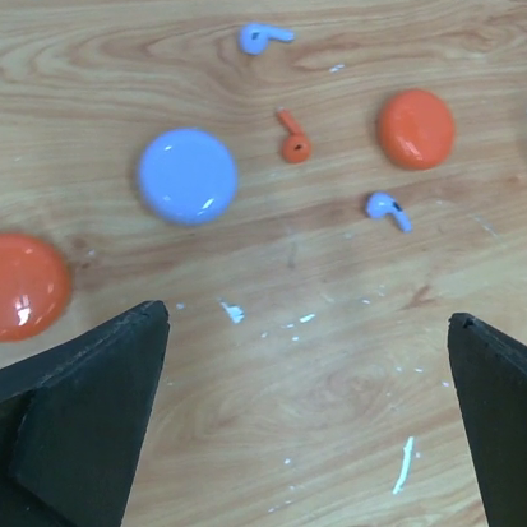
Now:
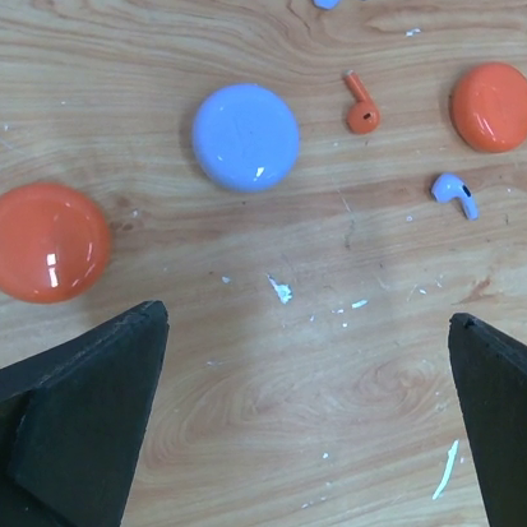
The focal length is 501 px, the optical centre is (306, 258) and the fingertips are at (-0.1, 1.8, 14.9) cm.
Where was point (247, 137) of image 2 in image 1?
[189, 176]
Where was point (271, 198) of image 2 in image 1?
[216, 228]
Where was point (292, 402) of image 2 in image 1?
[251, 414]
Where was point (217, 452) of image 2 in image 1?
[184, 466]
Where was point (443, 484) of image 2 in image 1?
[402, 479]
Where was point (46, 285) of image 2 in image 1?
[12, 324]
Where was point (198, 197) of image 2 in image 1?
[149, 233]
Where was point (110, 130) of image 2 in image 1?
[63, 180]
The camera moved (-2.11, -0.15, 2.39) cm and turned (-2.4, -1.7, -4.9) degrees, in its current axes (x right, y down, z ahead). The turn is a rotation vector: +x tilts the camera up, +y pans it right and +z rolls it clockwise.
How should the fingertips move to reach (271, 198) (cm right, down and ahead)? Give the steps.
Match in image 1: (216, 228)
Lens distortion: small
Corrected for the turn = (216, 228) rotated by (2.4, 1.7, 4.9) degrees = (235, 200)
Disparity in x = 235 − 271 = -36 px
Pixels from centre = 235 − 306 = -71 px
Depth = (focal length × move right − pixels from centre × move ahead) ÷ disparity = (501 × (-2.11) − (-71) × 2.39) ÷ (-36) = (-1057.11 − (-169.69)) ÷ (-36) = -887.42 ÷ (-36) = 24.7 cm
Right of the camera = (x − centre x) × depth ÷ focal length = (271 − 306) × 24.7 ÷ 501 = -1.7 cm
Down from the camera = (y − centre y) × depth ÷ focal length = (198 − 258) × 24.7 ÷ 501 = -3.0 cm
Offset = (right, down, depth) − fingertips = (-1.7, -3.0, 24.7) − (-0.1, 1.8, 14.9) = (-1.6, -4.8, 9.8) cm
Between the fingers? no
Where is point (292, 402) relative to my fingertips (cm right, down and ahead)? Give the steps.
Match in image 1: (251, 414)
Lens distortion: small
Corrected for the turn = (251, 414) rotated by (2.4, 1.7, 4.9) degrees = (255, 386)
Disparity in x = 255 − 292 = -37 px
Pixels from centre = 255 − 306 = -51 px
Depth = (focal length × move right − pixels from centre × move ahead) ÷ disparity = (501 × (-2.11) − (-51) × 2.39) ÷ (-37) = (-1057.11 − (-121.89)) ÷ (-37) = -935.22 ÷ (-37) = 25.3 cm
Right of the camera = (x − centre x) × depth ÷ focal length = (292 − 306) × 25.3 ÷ 501 = -0.7 cm
Down from the camera = (y − centre y) × depth ÷ focal length = (402 − 258) × 25.3 ÷ 501 = 7.3 cm
Offset = (right, down, depth) − fingertips = (-0.7, 7.3, 25.3) − (-0.1, 1.8, 14.9) = (-0.6, 5.5, 10.4) cm
Between the fingers? no
